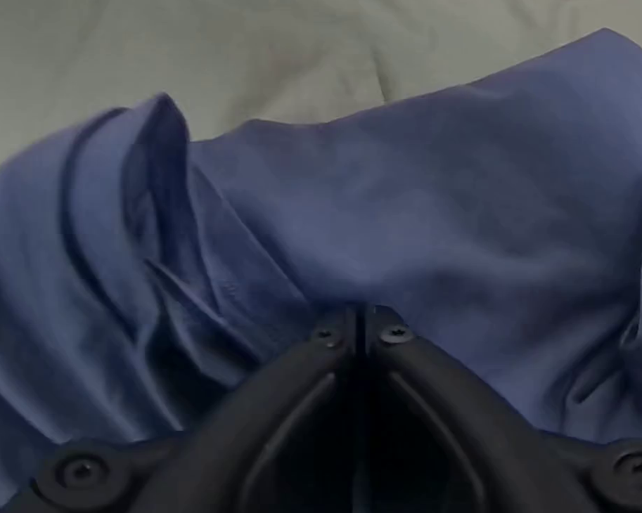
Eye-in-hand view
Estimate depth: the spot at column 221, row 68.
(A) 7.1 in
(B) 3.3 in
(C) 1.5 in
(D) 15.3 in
(A)
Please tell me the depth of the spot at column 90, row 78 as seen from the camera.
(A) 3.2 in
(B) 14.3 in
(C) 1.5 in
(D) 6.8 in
(D)
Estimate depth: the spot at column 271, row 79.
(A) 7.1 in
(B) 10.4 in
(A)
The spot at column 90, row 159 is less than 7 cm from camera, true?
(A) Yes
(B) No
(B)
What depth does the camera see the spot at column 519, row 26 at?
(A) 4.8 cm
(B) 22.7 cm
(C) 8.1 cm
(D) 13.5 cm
(B)
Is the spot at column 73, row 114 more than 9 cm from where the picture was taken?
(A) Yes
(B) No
(A)
